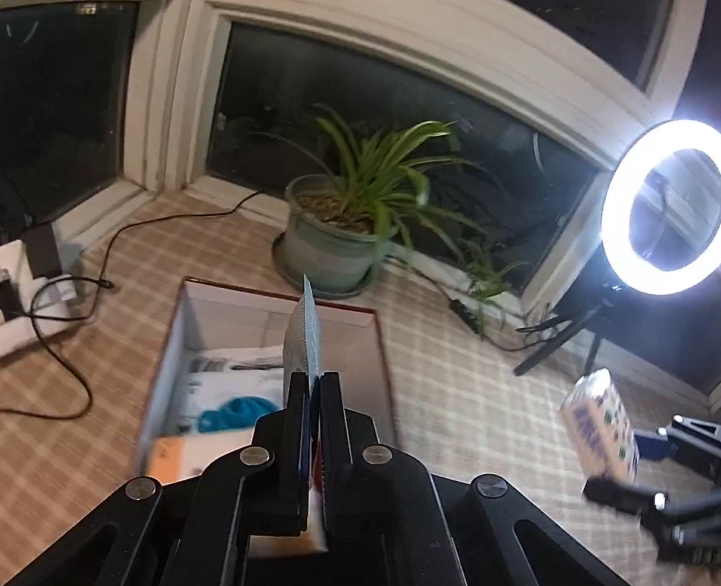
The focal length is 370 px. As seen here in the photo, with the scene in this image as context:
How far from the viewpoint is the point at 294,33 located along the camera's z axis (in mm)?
448

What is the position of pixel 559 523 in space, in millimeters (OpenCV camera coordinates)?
(259, 284, 344)

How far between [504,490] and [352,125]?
550 millimetres

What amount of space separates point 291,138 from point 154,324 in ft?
1.198

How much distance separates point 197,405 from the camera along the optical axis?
0.970 ft

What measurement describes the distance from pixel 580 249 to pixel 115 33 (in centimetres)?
78.1

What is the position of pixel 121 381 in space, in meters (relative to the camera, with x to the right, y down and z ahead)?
(-0.235, 0.091, 0.302)

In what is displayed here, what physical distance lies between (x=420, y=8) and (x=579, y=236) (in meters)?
0.422

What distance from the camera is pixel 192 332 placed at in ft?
1.132

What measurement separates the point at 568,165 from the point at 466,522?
59.4cm

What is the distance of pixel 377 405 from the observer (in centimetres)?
30.3

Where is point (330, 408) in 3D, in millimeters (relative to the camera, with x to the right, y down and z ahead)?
(-8, 33, 102)

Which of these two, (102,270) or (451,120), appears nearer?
(102,270)

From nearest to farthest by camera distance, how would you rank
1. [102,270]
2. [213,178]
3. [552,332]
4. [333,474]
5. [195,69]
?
[333,474], [102,270], [195,69], [552,332], [213,178]

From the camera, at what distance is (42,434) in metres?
0.222

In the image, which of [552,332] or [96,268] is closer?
[96,268]

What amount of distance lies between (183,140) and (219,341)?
370 millimetres

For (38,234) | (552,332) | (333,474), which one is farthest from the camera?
(552,332)

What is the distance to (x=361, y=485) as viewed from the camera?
0.076 metres

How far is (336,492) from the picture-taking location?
0.073m

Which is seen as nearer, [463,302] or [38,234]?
[38,234]

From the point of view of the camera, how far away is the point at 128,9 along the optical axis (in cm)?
31.7

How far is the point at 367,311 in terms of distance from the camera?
0.359m
